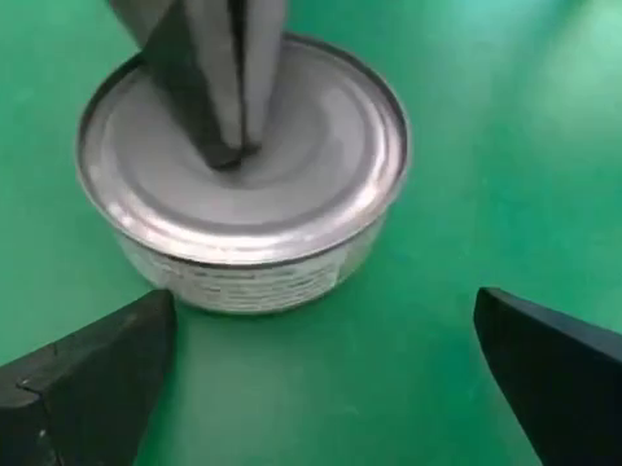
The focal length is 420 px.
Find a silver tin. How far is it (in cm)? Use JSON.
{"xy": [249, 237], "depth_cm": 9.4}
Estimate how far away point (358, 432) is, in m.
0.11
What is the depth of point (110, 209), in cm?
9.6
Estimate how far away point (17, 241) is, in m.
0.13
